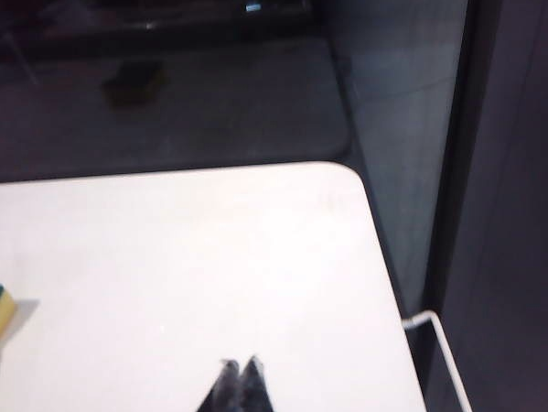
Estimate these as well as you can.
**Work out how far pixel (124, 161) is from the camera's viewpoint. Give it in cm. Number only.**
50.3

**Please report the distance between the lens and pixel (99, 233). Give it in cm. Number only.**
39.4

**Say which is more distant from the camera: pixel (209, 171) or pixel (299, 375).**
pixel (209, 171)

